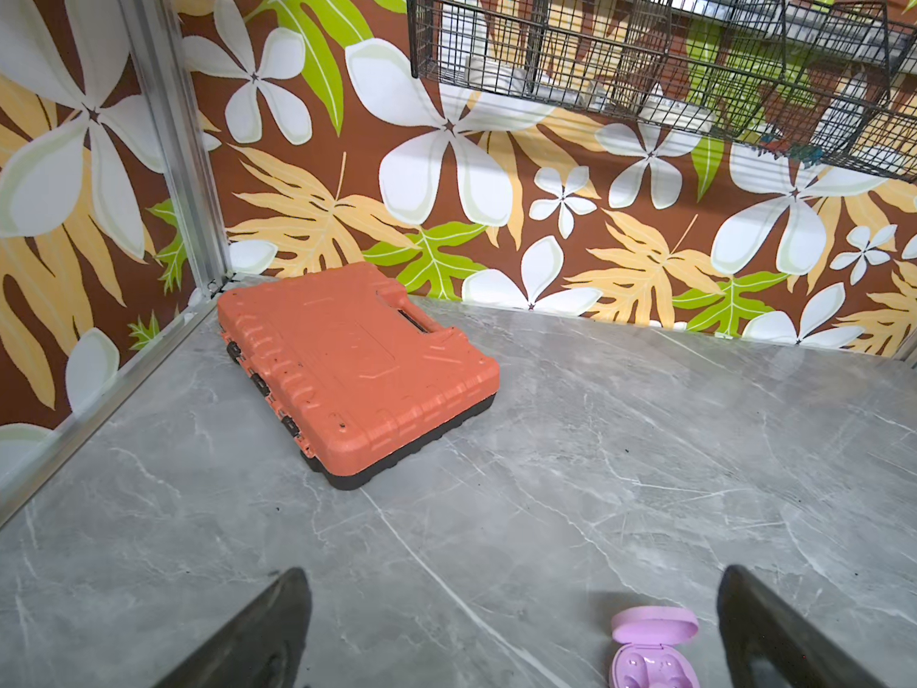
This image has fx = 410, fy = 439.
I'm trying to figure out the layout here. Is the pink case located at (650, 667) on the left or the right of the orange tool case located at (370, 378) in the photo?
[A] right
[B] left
[A]
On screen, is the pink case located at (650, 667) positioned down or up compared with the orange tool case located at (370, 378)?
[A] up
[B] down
[B]
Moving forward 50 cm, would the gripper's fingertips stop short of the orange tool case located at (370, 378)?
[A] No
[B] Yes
[A]
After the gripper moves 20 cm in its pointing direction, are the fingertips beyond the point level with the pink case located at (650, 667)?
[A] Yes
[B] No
[A]
